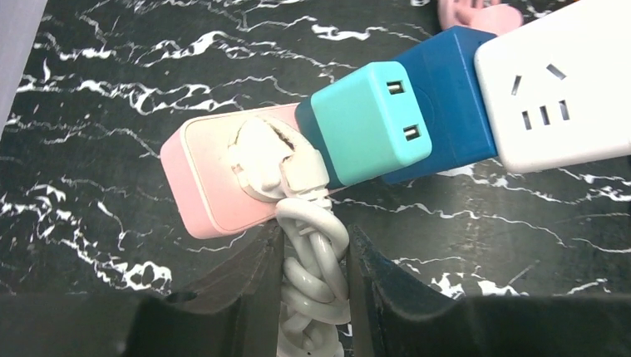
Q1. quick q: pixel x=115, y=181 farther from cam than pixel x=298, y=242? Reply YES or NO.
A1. YES

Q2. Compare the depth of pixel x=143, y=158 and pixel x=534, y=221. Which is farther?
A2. pixel x=143, y=158

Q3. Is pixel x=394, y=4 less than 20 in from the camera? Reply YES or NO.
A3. YES

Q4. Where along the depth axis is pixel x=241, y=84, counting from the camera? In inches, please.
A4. approximately 13.0 in

